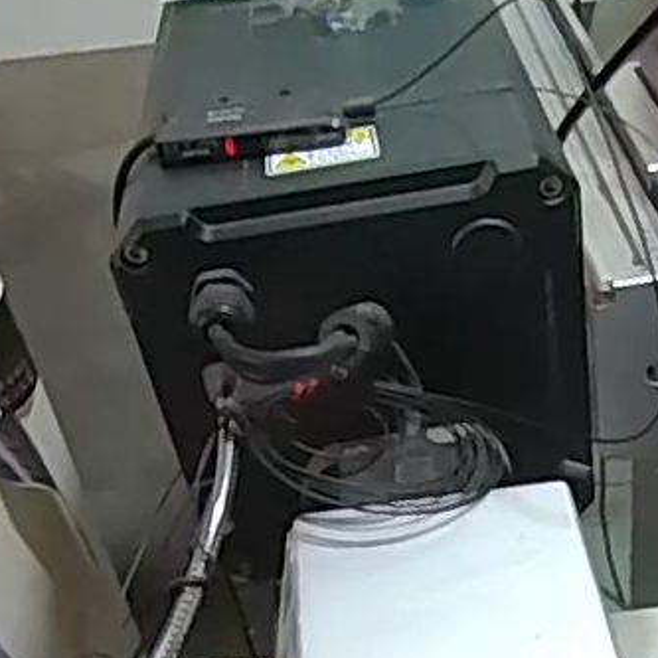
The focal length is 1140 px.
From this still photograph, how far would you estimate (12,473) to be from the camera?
1051 millimetres

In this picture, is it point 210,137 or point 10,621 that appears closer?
point 210,137

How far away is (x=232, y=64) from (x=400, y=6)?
0.304 feet

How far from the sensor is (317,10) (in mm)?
568

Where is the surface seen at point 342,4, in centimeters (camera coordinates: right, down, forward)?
(0.7, -15.9, 57.0)

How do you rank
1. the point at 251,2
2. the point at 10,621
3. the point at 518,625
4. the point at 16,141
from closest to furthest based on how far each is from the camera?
the point at 518,625, the point at 251,2, the point at 10,621, the point at 16,141

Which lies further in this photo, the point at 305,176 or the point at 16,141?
the point at 16,141

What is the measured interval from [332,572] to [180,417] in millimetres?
120

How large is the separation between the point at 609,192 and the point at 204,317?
347 millimetres

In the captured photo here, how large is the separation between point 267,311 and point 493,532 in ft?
0.41

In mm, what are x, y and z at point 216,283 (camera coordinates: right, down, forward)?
(-41, -16, 421)

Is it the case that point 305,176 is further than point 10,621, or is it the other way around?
point 10,621

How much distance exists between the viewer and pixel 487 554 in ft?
1.20

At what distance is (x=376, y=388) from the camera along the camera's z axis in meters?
0.45

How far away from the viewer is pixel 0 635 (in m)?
1.00

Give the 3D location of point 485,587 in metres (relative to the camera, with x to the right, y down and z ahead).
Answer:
(0.049, 0.082, 0.353)

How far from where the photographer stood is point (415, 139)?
1.440 ft

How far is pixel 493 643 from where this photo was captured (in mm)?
337

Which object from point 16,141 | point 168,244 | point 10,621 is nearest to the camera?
point 168,244

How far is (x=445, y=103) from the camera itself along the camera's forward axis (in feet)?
1.48

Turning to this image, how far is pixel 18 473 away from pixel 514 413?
2.282 ft

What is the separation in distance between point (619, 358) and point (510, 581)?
1.010 feet

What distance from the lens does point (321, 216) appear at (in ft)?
1.39
